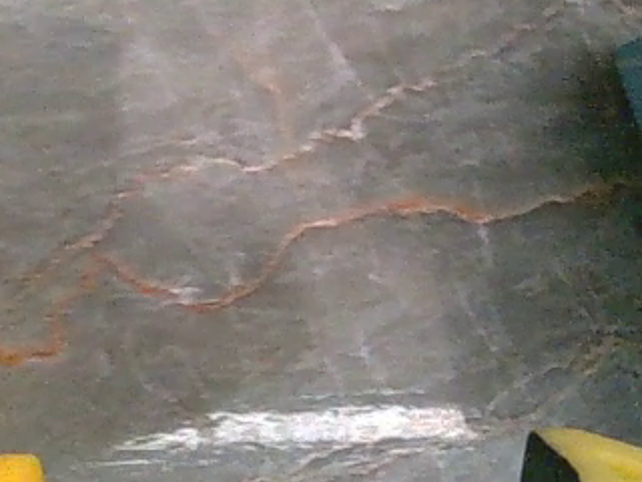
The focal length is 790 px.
distance camera to pixel <37, 404>	0.125 meters.
pixel <257, 41> camera depth	0.128 meters.
pixel <299, 191> depth estimate	0.135 meters.
distant one of pixel <436, 121>, pixel <19, 23>	Pixel <436, 121>.
lens-to-pixel <490, 314> distance	0.153 meters.
